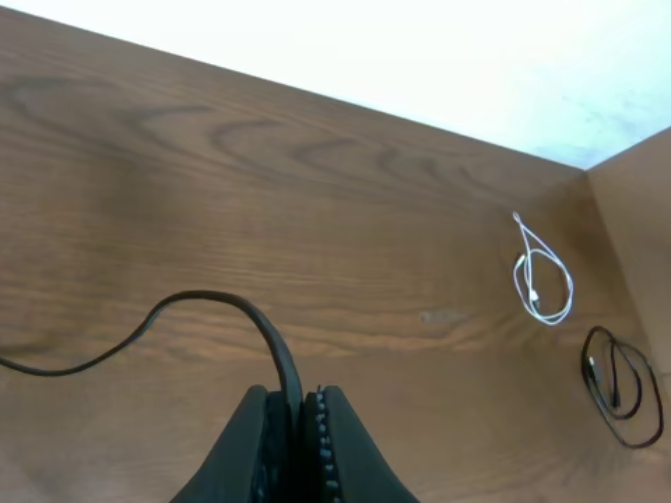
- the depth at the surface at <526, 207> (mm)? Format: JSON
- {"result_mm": 806}
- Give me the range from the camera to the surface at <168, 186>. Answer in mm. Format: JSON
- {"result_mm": 450}
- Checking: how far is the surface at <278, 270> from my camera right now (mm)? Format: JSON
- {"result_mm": 487}
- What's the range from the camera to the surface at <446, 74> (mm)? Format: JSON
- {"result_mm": 635}
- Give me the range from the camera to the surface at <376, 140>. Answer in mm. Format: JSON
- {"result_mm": 655}
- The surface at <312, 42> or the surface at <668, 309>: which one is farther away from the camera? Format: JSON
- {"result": "surface at <668, 309>"}
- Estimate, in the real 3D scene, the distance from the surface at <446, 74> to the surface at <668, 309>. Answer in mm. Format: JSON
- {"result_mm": 595}
